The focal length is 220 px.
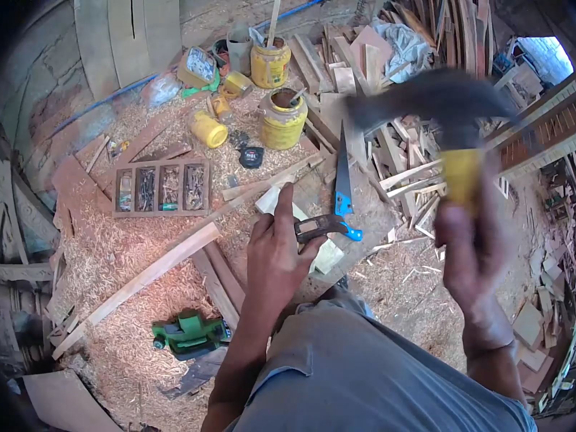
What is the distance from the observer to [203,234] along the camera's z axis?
23.21 inches

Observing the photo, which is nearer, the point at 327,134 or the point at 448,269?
the point at 448,269

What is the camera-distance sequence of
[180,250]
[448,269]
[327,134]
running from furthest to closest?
[327,134]
[180,250]
[448,269]

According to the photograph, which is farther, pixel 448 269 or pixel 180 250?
pixel 180 250

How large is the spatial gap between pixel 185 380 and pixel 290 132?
3.096 feet

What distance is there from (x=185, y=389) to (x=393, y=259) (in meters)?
1.416

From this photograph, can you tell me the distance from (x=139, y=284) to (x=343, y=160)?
80.9 centimetres

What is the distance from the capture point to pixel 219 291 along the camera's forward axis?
612mm

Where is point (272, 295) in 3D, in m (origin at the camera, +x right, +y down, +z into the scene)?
(-0.021, 0.104, 0.277)

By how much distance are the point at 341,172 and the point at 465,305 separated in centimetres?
64.9

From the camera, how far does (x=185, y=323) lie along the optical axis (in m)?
0.540

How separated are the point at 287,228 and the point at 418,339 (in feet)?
5.461

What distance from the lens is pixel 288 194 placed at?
30.8cm

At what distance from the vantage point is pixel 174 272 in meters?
0.620

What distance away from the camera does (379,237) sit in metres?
0.776

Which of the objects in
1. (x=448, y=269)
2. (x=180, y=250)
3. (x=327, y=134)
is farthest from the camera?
(x=327, y=134)

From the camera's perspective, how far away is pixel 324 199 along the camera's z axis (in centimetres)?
75.5

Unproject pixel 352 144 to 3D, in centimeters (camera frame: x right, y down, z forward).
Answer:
(32.4, -37.1, 105.6)

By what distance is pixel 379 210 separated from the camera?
0.765 metres

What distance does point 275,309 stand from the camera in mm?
276

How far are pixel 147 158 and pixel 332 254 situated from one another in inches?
28.75

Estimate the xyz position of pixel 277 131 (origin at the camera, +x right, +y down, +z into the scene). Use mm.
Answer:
(-36, -271, 677)
